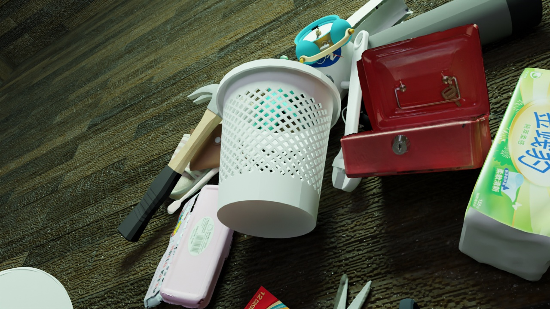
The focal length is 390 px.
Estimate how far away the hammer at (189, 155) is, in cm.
72.4
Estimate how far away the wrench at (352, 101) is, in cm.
60.1
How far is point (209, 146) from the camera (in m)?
0.73
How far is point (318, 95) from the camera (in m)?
0.63
